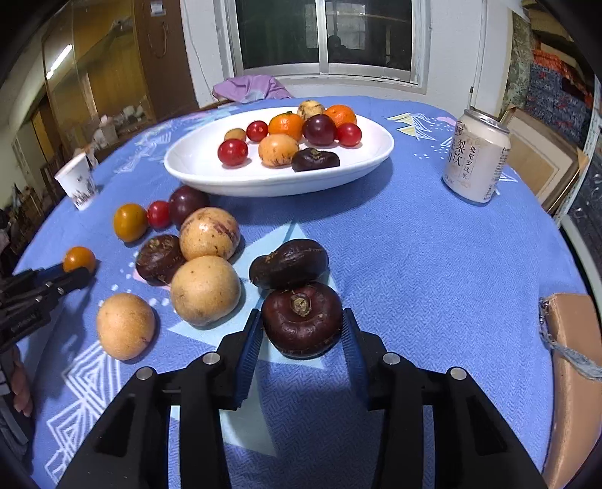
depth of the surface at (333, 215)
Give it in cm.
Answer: around 18.8 cm
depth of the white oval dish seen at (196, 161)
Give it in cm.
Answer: around 24.1 cm
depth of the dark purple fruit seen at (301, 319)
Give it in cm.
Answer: around 11.1 cm
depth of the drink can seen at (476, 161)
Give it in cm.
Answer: around 16.1 cm
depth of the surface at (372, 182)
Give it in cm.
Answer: around 21.8 cm
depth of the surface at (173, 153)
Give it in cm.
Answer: around 21.4 cm
